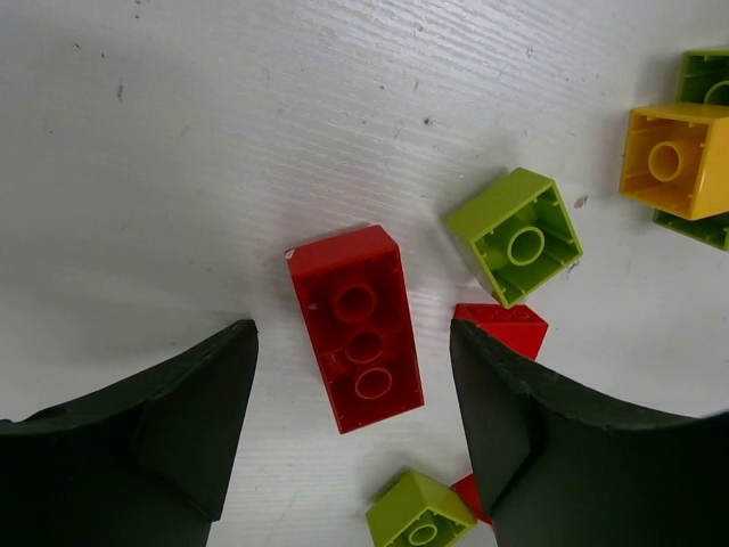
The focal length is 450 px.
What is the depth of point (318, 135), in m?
0.129
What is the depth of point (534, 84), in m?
0.140
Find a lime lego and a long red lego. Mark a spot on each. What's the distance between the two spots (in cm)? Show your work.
Lime lego: at (516, 237), depth ≈ 14.6 cm
Long red lego: at (357, 343), depth ≈ 14.3 cm
Difference across the image ≈ 6.2 cm
Depth difference = 14.6 - 14.3 = 0.3 cm
Distance = sqrt(difference across the image^2 + depth difference^2) = sqrt(6.2^2 + 0.3^2) = 6.2 cm
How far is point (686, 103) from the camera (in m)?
0.152
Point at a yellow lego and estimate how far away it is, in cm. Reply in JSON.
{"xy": [680, 161], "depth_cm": 14.2}
